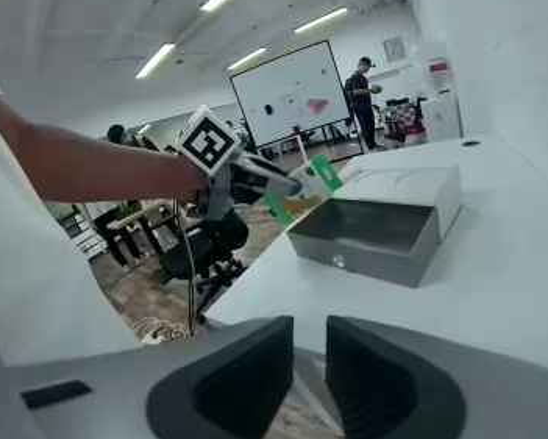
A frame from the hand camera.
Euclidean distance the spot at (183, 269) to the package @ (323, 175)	1219 mm
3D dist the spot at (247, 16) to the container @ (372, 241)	5438 mm
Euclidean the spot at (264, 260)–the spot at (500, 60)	833 mm
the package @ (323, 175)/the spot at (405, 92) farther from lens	The spot at (405, 92)
